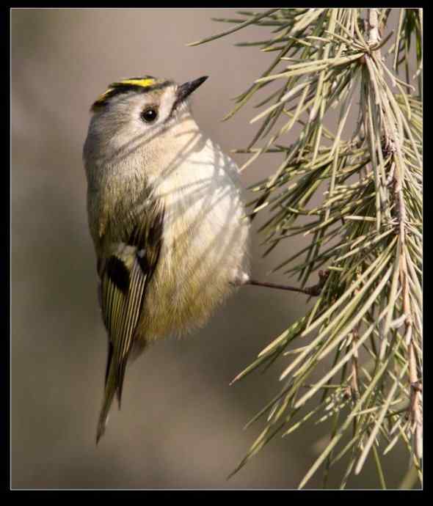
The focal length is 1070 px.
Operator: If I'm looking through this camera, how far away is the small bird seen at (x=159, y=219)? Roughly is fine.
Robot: I'd estimate 0.25 m.
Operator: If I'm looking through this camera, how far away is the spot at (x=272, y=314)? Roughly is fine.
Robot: I'd estimate 0.33 m.
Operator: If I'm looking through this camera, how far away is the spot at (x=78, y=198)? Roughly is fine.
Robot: I'd estimate 0.36 m.
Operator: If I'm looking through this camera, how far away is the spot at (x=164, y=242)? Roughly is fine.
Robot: I'd estimate 0.25 m.
